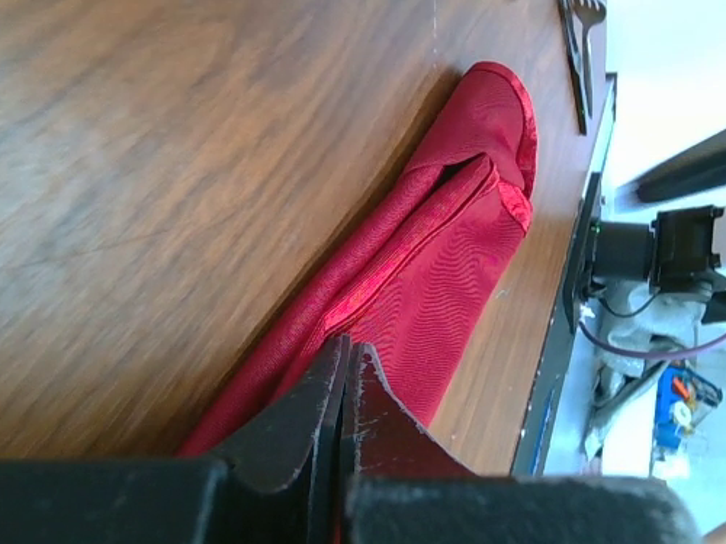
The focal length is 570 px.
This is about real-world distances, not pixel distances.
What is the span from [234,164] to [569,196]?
1.545 feet

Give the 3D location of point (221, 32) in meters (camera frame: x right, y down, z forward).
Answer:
(-0.027, -0.046, 0.107)

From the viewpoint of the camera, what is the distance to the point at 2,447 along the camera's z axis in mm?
81

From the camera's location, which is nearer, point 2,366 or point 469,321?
point 2,366

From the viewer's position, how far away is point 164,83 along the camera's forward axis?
0.097 m

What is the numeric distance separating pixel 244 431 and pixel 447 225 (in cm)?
11.6

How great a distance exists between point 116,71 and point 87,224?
2.4cm

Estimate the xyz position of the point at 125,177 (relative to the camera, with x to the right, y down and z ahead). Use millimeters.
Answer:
(-39, -15, 93)

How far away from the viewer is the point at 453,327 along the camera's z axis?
21.2 centimetres

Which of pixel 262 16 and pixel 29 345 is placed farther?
pixel 262 16

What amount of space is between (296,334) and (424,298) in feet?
0.223

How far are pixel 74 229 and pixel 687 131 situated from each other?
876mm

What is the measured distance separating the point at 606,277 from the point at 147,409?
0.577 metres

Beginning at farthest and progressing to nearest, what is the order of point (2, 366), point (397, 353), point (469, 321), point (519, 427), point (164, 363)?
point (519, 427) → point (469, 321) → point (397, 353) → point (164, 363) → point (2, 366)

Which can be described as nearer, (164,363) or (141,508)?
(141,508)

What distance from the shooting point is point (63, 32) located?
0.080 meters

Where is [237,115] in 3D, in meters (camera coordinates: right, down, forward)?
(-0.025, -0.032, 0.114)

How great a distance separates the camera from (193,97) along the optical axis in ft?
0.339

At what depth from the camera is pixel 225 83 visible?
0.110m

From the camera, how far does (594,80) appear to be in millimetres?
596

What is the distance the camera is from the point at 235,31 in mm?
111

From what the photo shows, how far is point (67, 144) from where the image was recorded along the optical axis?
0.083 m

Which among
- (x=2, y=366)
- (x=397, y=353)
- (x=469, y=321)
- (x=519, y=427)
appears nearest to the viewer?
(x=2, y=366)
